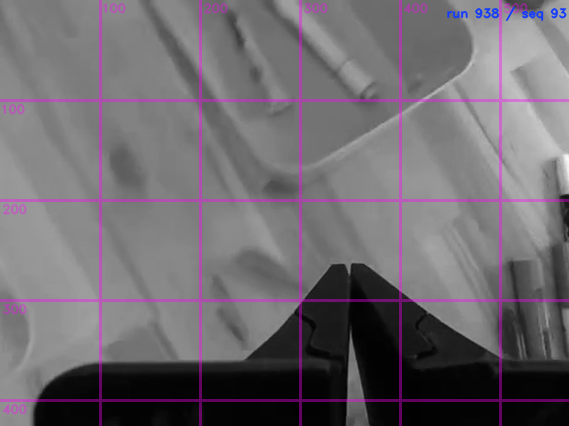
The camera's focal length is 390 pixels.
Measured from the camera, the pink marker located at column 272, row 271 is 25.6 cm away.
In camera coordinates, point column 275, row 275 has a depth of 25.6 cm.
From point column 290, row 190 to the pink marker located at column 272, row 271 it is 5.8 cm.
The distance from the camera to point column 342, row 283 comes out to 8.9 cm.
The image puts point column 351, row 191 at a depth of 27.2 cm.
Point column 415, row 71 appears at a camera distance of 26.0 cm.
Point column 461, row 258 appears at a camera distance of 26.5 cm.
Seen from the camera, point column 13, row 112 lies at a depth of 28.0 cm.
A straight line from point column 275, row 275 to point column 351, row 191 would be 7.9 cm long.
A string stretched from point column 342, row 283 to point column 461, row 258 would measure 21.0 cm.
